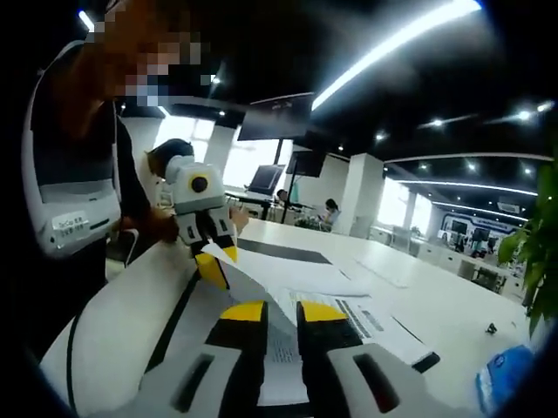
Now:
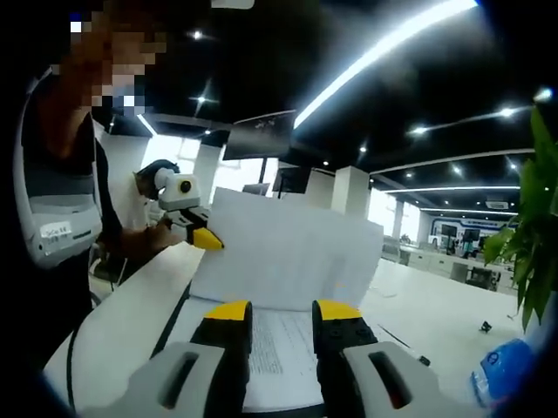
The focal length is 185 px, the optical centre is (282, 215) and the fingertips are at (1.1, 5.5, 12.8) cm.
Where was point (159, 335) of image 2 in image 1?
[166, 322]
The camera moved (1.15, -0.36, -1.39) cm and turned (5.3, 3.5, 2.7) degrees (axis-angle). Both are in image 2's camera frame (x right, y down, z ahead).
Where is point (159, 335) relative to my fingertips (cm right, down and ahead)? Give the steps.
In image 1: (166, 322)
Lens distortion: too large to triangulate
Estimated depth ~ 13.8 cm
Right of the camera ~ -13.7 cm
Down from the camera ~ 13.4 cm
From the fingertips = (right, down, depth) - fingertips = (-13.7, 13.4, 13.8) - (1.1, 5.5, 12.8) = (-14.8, 7.9, 1.0) cm
Between the fingers? no
